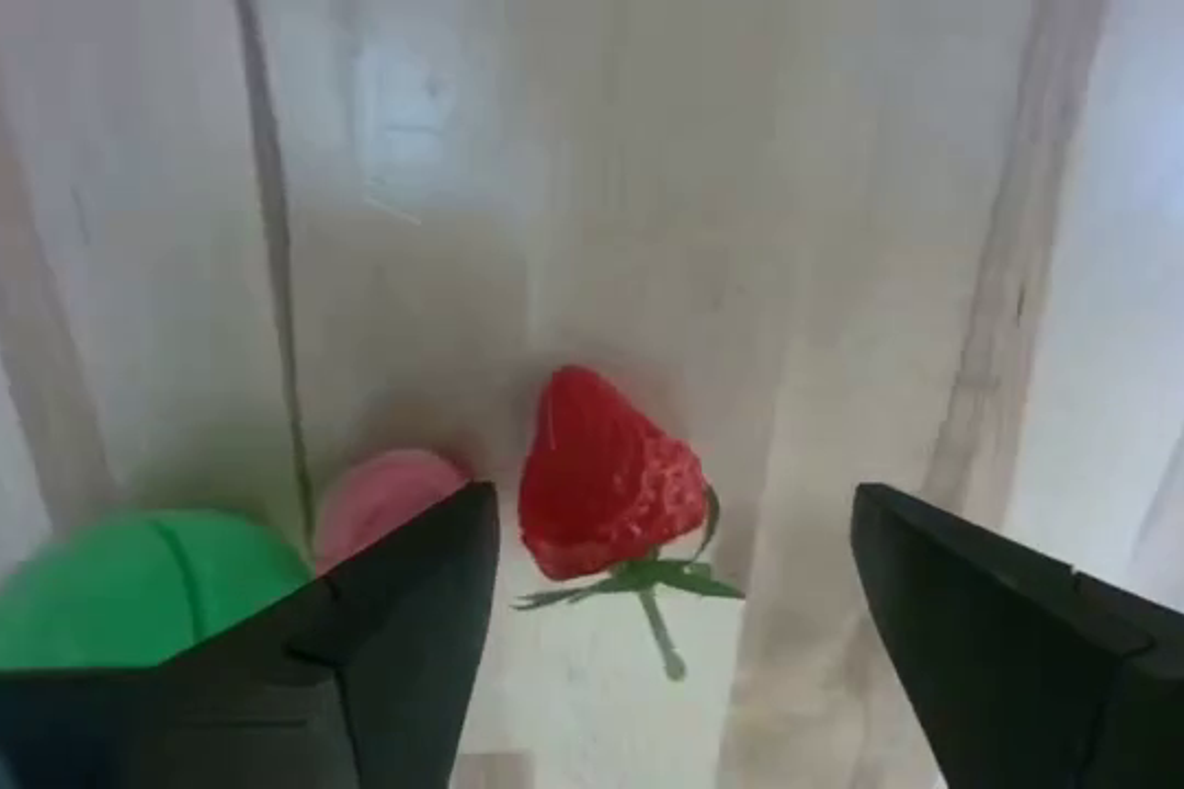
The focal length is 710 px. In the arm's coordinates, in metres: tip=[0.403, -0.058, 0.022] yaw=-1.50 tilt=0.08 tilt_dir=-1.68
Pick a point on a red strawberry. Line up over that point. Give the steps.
Red strawberry: at (606, 502)
Going straight down, the gripper lands at: (700, 518)
Gap right in the image: about -0.014 m
Gap up in the image: about 0.004 m
Image right, in the arm's axes = (cos(yaw), sin(yaw)) = (cos(-1.50), sin(-1.50)) = (0.071, -0.997)
Image up, in the arm's axes = (-sin(yaw), cos(yaw)) = (0.997, 0.071)
Move = gap right * image right + gap up * image up = -0.014 * (0.071, -0.997) + 0.004 * (0.997, 0.071) = (0.003, 0.014) m
Target = tip + move = (0.403, -0.058) + (0.003, 0.014) = (0.406, -0.044) m
Distance to move = sqrt(0.003^2 + 0.014^2) = 0.014 m
Lined up before the move (within 0.02 m)? 0.014 < 0.02, so yes
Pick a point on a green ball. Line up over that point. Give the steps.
Green ball: at (130, 590)
Going straight down, the gripper lands at: (700, 518)
Gap right in the image: about -0.078 m
Gap up in the image: about -0.002 m
Image right, in the arm's axes = (cos(yaw), sin(yaw)) = (cos(-1.50), sin(-1.50)) = (0.071, -0.997)
Image up, in the arm's axes = (-sin(yaw), cos(yaw)) = (0.997, 0.071)
Move = gap right * image right + gap up * image up = -0.078 * (0.071, -0.997) + (-0.002) * (0.997, 0.071) = (-0.008, 0.078) m
Target = tip + move = (0.403, -0.058) + (-0.008, 0.078) = (0.395, 0.020) m
Distance to move = sqrt((-0.008)^2 + 0.078^2) = 0.078 m
Lined up before the move (within 0.02 m)? 0.078 >= 0.02, so no
